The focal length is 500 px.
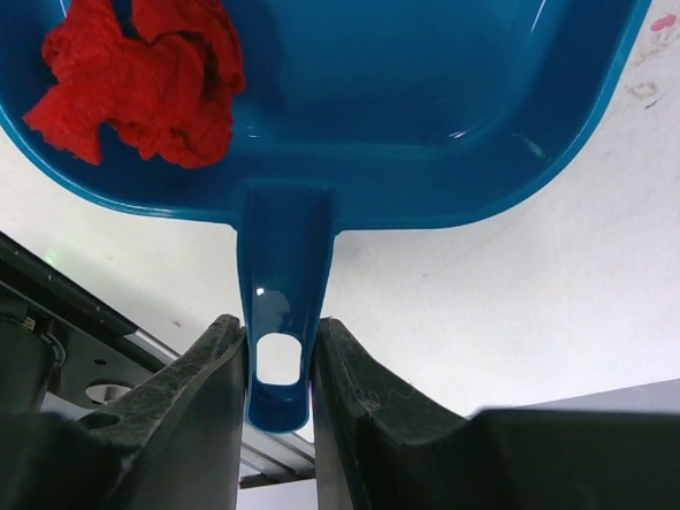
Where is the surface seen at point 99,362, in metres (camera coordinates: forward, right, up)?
(0.252, -0.127, -0.057)

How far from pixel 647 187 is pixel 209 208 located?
155 mm

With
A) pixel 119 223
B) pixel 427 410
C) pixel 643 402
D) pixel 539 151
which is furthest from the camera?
pixel 643 402

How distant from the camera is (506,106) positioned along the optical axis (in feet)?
0.382

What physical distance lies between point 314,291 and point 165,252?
9.7cm

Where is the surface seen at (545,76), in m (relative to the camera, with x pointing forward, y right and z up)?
(0.108, 0.042, 0.037)

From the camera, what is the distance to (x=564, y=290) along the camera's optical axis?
0.233 metres

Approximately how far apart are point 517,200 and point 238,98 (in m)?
0.066

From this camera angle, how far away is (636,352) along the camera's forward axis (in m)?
0.289

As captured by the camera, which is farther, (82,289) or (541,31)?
(82,289)

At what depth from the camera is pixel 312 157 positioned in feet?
0.399

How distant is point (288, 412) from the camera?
0.451 ft

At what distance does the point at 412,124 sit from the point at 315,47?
0.029 m

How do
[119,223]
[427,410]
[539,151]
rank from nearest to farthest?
1. [427,410]
2. [539,151]
3. [119,223]

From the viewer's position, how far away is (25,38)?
3.59 inches

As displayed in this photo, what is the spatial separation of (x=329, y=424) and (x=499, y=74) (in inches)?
3.33

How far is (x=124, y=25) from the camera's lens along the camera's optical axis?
0.272 feet

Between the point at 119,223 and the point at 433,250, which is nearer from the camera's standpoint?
the point at 119,223

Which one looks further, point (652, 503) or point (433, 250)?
point (433, 250)

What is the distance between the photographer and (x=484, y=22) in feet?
0.365

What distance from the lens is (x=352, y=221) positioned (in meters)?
0.109

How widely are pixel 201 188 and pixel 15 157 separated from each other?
0.279 feet

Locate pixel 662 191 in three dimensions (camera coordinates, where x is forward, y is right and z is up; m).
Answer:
(0.185, 0.112, 0.022)
